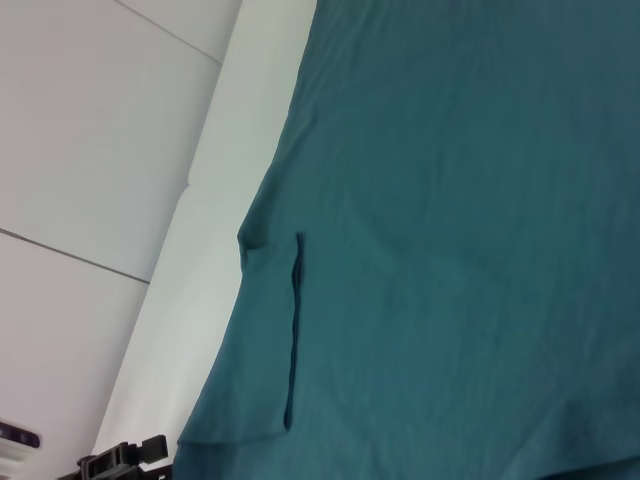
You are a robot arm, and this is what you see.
1. What depth would a depth sensor at the camera report for the shirt at [471, 219]? (in centimeters)
40.5
2. How much is the distance from pixel [210, 463] to the shirt at [471, 219]? (in centimeters)
32.8
3. Pixel [210, 463] or pixel [522, 167], which one's closer?
pixel [522, 167]
4. Okay, pixel [297, 334] versus pixel [152, 292]: which one's closer to the camera?
pixel [297, 334]
